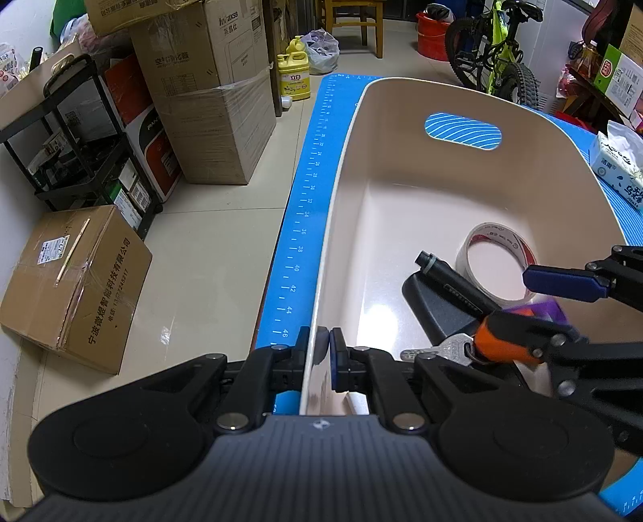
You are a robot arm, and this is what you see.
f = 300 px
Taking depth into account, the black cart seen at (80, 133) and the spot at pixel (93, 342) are 0.63 meters apart.
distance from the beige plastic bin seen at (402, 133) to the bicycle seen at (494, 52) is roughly 0.87 meters
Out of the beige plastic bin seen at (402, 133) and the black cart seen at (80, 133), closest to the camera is the beige plastic bin.
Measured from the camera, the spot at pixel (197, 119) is 0.75 meters away.
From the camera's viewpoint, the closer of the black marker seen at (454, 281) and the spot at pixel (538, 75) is the black marker seen at (454, 281).
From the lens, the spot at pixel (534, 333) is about 0.12 meters away.
